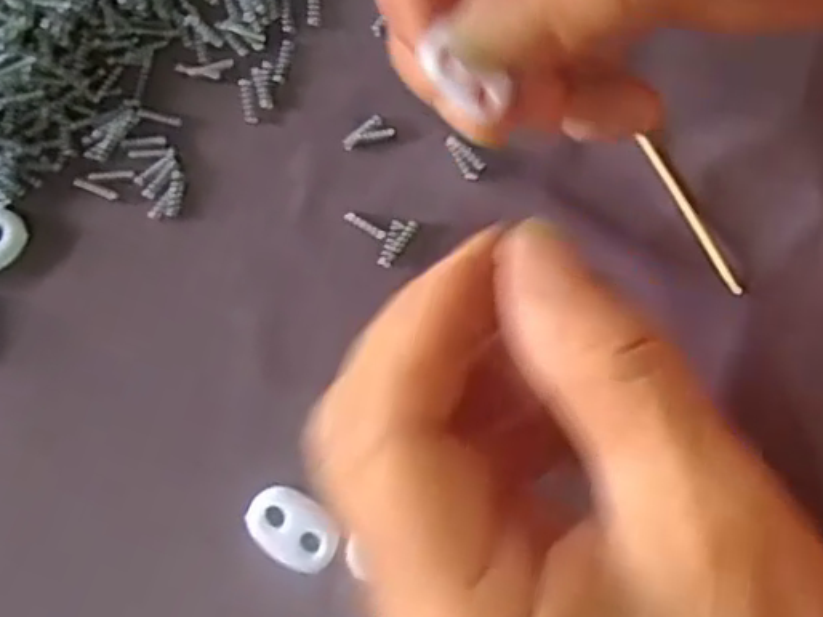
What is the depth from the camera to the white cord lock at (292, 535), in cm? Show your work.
Edges: (250, 503), (333, 558)
Physical size parallel to the image plane ~ 2.4 cm
Size in pixels = sqrt((333 - 250)**2 + (558 - 503)**2) = 100 px
Focal length ~ 930 px
Distance = focal length * physical size / size in pixels = 930 * 2.4 / 100 = 22.3 cm
